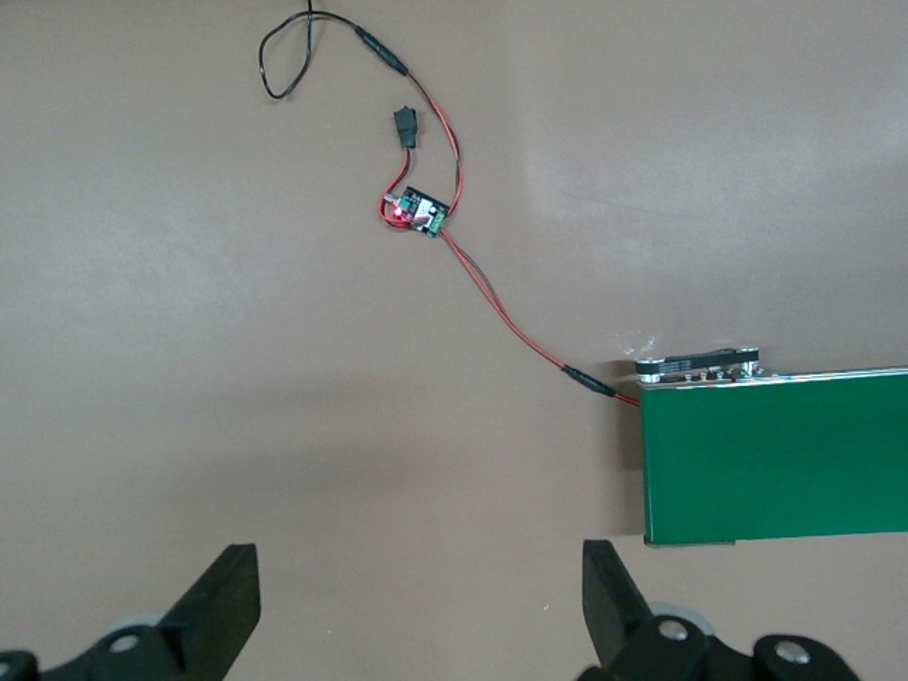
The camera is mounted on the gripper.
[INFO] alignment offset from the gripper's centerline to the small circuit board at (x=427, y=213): left: 0.02 meters, then up: 0.16 meters
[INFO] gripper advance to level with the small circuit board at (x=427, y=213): 0.41 meters
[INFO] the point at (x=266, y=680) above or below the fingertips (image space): below
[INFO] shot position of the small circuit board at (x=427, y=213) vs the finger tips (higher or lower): higher
